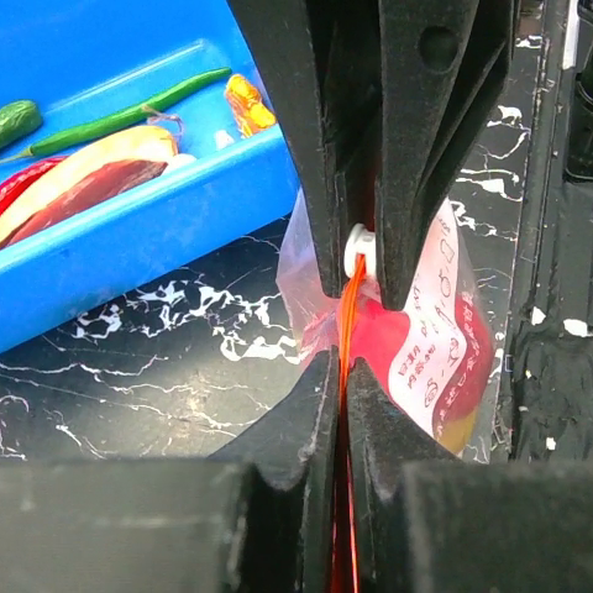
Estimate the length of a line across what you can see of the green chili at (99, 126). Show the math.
True span ~ 21.6 cm
Edges: (25, 157), (230, 72)
Apparent span = sqrt((230 - 25)**2 + (157 - 72)**2) = 222 px
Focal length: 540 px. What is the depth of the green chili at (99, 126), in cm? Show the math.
Distance from the camera = focal length * true span / apparent span = 540 * 21.6 / 222 = 52.5 cm
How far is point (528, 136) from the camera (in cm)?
46.8
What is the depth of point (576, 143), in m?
0.45
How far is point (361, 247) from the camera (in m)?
0.15
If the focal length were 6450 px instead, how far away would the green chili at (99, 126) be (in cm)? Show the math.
Distance from the camera = focal length * true span / apparent span = 6450 * 21.6 / 222 = 627.6 cm
